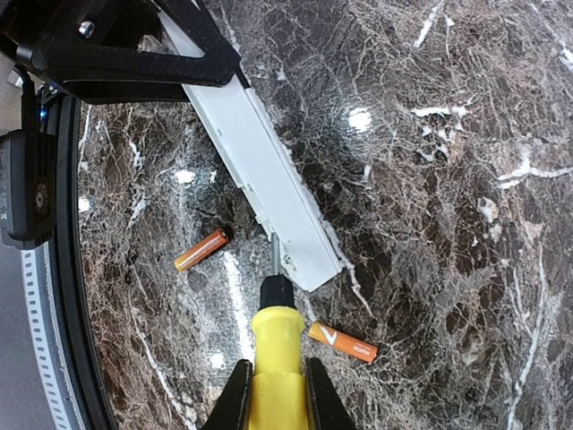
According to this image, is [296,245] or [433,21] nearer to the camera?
[296,245]

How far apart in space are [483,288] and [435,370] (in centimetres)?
5.8

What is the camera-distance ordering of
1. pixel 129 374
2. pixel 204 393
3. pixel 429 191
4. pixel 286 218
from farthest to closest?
pixel 129 374, pixel 204 393, pixel 429 191, pixel 286 218

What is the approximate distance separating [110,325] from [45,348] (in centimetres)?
13.0

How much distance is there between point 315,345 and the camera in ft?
0.595

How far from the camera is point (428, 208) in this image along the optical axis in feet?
0.561

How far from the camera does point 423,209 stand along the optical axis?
17.2 cm

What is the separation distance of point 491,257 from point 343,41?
179mm

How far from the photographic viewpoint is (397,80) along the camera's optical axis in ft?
0.604

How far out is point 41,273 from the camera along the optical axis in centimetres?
26.2

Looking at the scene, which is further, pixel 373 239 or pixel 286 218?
pixel 373 239

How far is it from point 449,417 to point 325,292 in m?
0.124

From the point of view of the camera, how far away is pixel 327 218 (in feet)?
0.618

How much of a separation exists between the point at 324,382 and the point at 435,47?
8.63 inches

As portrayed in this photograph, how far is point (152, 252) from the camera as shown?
223 millimetres

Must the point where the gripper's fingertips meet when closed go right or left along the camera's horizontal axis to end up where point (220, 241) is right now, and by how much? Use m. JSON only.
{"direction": "left", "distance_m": 0.038}

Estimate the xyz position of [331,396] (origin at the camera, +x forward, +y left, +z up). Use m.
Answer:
(0.069, -0.014, -0.046)

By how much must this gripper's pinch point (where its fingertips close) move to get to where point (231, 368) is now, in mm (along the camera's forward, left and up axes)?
(101, 33, -55)

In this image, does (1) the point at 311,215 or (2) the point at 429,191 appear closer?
(1) the point at 311,215

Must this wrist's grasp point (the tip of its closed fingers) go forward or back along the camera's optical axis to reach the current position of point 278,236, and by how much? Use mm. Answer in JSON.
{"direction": "forward", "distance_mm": 50}

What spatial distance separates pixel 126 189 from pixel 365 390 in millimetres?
237

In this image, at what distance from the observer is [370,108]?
0.188 metres

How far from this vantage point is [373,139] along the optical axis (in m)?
0.185

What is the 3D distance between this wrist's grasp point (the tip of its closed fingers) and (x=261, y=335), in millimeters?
14

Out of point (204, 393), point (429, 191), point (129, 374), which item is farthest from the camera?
point (129, 374)

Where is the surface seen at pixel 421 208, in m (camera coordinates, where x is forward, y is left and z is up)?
(0.172, -0.087, 0.005)

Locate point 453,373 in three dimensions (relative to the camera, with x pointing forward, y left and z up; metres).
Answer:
(0.154, -0.110, -0.099)
